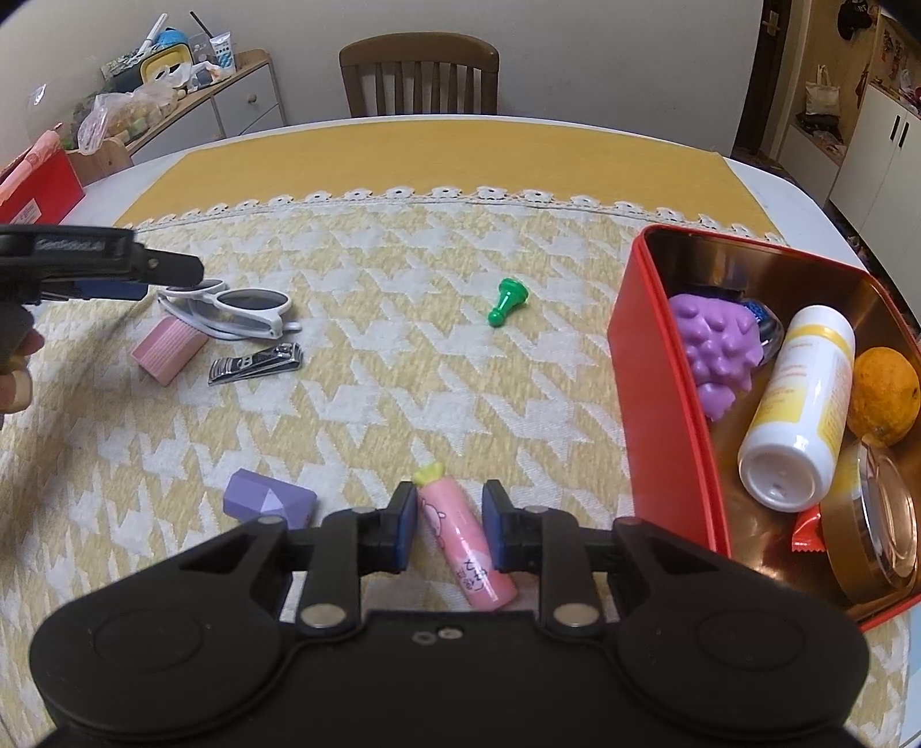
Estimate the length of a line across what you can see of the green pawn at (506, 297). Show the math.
Real size ≈ 2.6 cm
Edge pixels: (487, 318), (520, 283)
Apparent size = √((520 - 487)² + (318 - 283)²) = 48 px
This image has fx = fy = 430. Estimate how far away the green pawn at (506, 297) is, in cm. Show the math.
Depth = focal length · real size / apparent size = 430 · 2.6 / 48 = 23.3 cm
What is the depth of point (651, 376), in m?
0.15
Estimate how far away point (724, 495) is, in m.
0.16
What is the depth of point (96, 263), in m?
0.14
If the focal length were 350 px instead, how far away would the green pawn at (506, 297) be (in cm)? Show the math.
Depth = focal length · real size / apparent size = 350 · 2.6 / 48 = 19.0 cm
